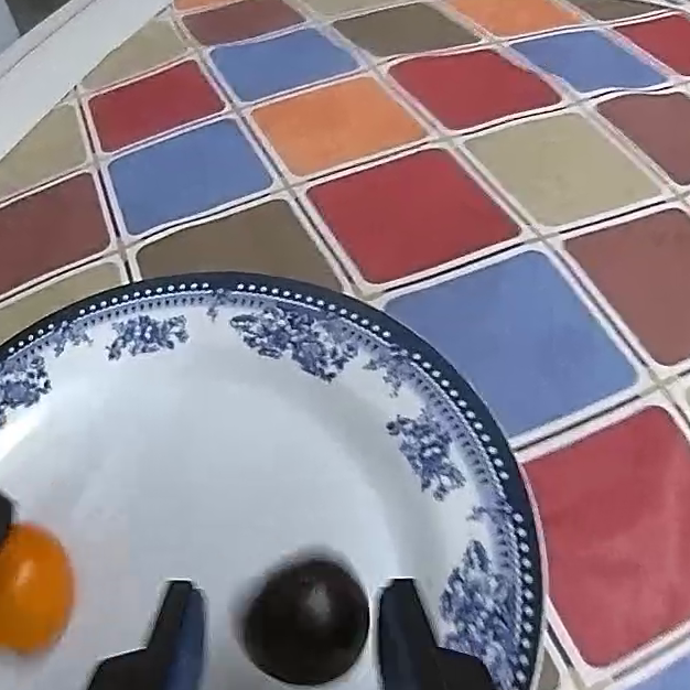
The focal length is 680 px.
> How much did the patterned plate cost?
The photo can't show that.
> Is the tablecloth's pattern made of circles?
No, it's made of coloured squares.
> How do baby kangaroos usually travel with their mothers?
They ride in their mother's pouch.
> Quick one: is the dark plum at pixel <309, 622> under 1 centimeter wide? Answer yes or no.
No.
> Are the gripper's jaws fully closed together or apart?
They're apart.
